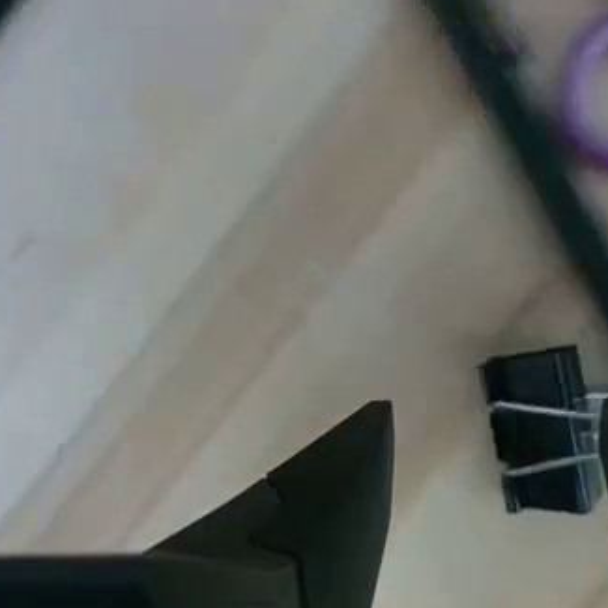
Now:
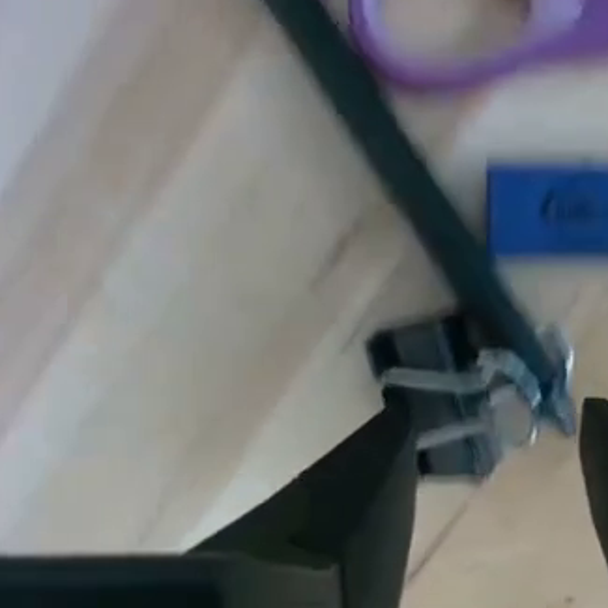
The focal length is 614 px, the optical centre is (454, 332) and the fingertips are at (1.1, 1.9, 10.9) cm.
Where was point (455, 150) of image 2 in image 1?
out of view
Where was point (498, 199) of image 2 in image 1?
out of view
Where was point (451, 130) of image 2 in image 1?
out of view
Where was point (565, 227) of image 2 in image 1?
out of view
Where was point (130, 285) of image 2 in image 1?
[325, 327]
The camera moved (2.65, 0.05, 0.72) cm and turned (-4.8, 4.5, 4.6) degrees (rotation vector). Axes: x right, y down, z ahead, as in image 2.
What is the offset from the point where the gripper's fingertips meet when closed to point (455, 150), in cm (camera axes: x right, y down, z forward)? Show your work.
Match in image 1: out of view, so can't triangulate
Estimated depth ≈ 12.3 cm
Right of the camera = (x - centre x) * depth / focal length = (455 - 454) * 12.3 / 614 = 0.0 cm
Down from the camera = (y - centre y) * depth / focal length = (150 - 332) * 12.3 / 614 = -3.6 cm
From the fingertips = (right, down, depth) - fingertips = (0.0, -3.6, 12.3) - (1.1, 1.9, 10.9) = (-1.1, -5.5, 1.4) cm
Between the fingers? no
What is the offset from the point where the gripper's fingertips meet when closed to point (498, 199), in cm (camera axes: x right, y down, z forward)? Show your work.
Match in image 1: out of view, so can't triangulate
Estimated depth ≈ 11.8 cm
Right of the camera = (x - centre x) * depth / focal length = (498 - 454) * 11.8 / 614 = 0.8 cm
Down from the camera = (y - centre y) * depth / focal length = (199 - 332) * 11.8 / 614 = -2.6 cm
From the fingertips = (right, down, depth) - fingertips = (0.8, -2.6, 11.8) - (1.1, 1.9, 10.9) = (-0.3, -4.5, 0.9) cm
Between the fingers? no
